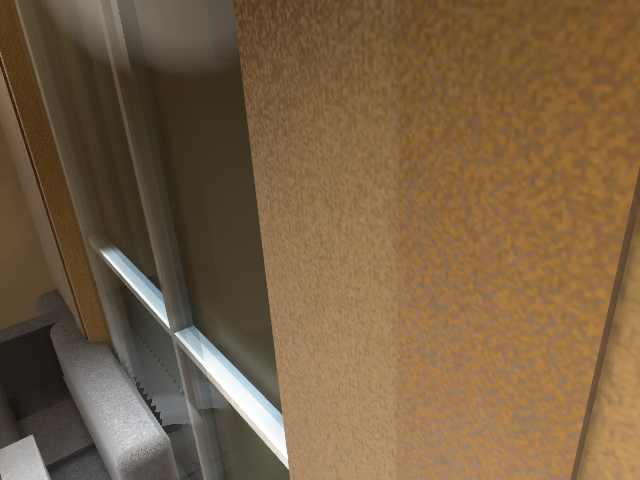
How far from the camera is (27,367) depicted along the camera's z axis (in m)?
2.564

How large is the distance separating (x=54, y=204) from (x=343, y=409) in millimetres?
1927

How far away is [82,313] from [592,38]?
245.4 cm

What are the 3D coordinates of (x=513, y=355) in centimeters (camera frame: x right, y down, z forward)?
(13.1, 7.8, 34.7)

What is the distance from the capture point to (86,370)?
87.61 inches

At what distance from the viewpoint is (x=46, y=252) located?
2748 mm

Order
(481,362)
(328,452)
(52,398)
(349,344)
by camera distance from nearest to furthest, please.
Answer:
(481,362) < (349,344) < (328,452) < (52,398)

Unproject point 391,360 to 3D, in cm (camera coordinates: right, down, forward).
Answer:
(6.7, 11.3, 48.2)

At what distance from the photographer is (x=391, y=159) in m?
0.397

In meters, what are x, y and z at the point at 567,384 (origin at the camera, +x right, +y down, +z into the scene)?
(0.154, 0.090, 0.319)

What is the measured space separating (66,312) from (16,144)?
2.885ft

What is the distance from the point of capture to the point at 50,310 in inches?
106.02

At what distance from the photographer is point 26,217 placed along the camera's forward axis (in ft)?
9.606

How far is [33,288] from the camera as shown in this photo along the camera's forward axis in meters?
3.073

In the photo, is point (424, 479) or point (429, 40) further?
point (424, 479)

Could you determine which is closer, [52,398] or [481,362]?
[481,362]

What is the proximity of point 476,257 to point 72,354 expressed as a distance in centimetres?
240.4

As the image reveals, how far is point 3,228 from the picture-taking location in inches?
113.14

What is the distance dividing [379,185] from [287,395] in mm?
400

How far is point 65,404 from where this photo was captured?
2.675 m

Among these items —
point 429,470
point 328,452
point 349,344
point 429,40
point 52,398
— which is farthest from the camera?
point 52,398

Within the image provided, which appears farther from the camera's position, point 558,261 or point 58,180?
point 58,180

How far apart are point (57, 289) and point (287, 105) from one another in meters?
2.829
